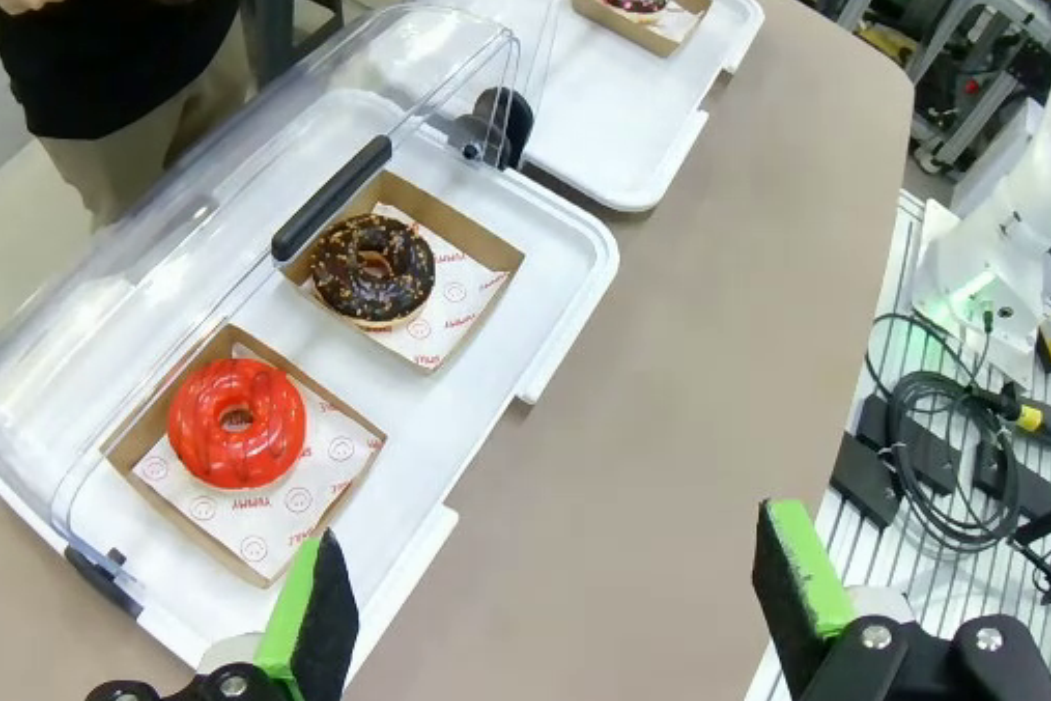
Query: If the red glazed donut near [239, 413] swapped spots with whatever lies at the centre of the frame, would the centre item head right or left?
Result: Left.
Query: Trimming the image upward from its lower edge, which of the red glazed donut near [239, 413] or the chocolate donut near [372, 268] is the first to be trimmed off?
Result: The red glazed donut.
